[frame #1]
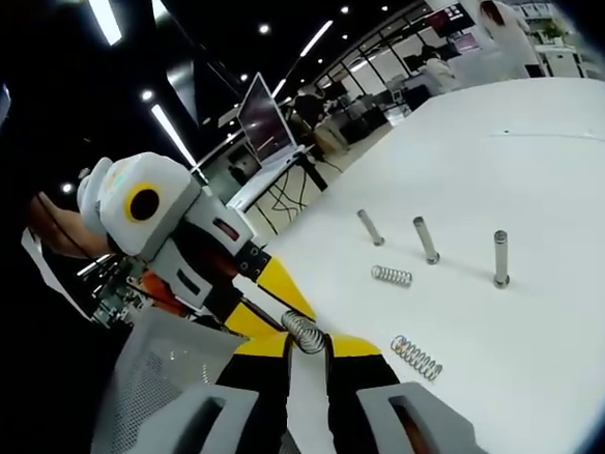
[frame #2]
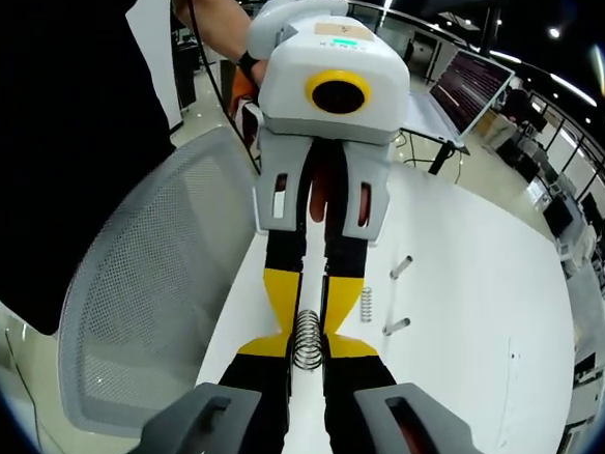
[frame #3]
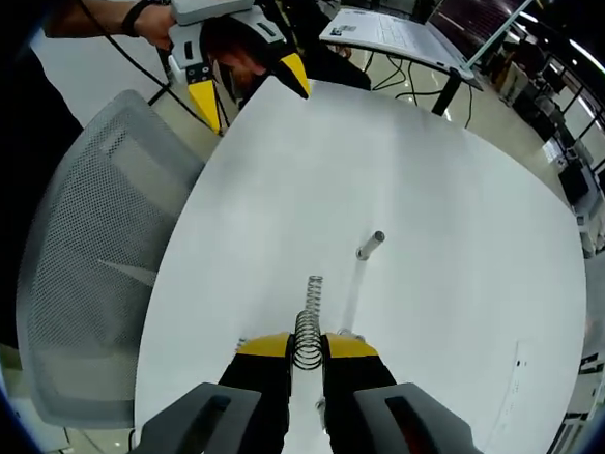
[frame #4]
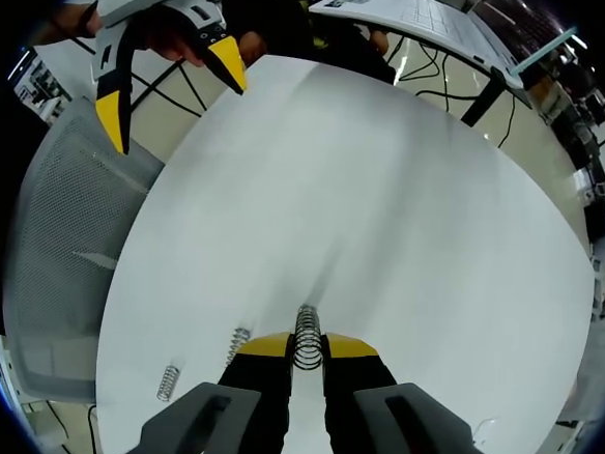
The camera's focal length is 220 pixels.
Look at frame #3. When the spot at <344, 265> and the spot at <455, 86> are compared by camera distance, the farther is the spot at <455, 86>.
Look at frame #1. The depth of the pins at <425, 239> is 19cm.
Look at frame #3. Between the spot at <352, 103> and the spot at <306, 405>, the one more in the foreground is the spot at <306, 405>.
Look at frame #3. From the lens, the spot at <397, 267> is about 24cm away.
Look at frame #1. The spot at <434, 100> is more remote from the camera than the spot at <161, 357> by 57cm.
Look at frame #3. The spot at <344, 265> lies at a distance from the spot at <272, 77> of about 42cm.
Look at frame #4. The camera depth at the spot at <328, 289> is 20cm.
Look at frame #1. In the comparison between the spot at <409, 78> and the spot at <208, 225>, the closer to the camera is the spot at <208, 225>.
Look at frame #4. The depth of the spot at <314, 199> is 22cm.
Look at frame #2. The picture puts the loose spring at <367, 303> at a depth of 30cm.
